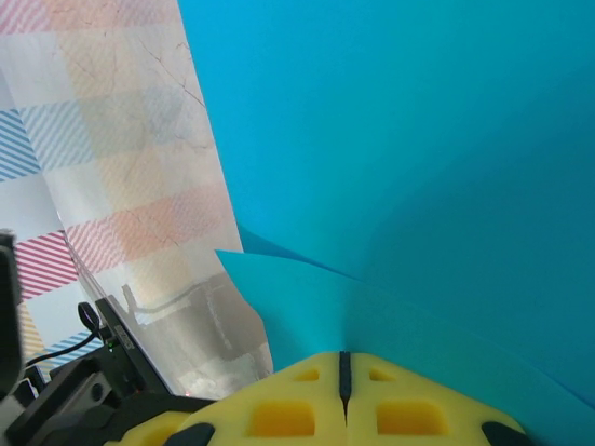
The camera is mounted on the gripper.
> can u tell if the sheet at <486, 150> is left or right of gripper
It's right for the sheet at <486, 150>.
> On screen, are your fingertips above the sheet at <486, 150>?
No.
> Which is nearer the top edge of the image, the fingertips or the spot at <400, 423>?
The fingertips are closer to the top edge than the spot at <400, 423>.
